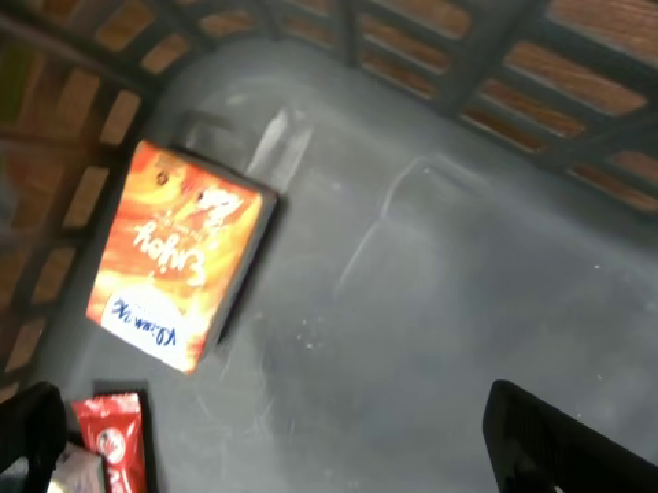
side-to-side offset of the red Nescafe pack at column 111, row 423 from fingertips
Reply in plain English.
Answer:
74 mm left or so.
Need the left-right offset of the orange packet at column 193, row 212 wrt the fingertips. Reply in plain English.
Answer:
My estimate is 28 mm left.
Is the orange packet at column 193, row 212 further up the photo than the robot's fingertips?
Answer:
Yes.
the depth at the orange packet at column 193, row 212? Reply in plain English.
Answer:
Close to 160 mm.
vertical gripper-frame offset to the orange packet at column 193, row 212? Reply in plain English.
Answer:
Should be 13 mm up.
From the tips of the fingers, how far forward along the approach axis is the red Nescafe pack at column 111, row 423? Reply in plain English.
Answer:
76 mm in the pointing direction.
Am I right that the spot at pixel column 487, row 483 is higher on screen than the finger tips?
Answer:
No.
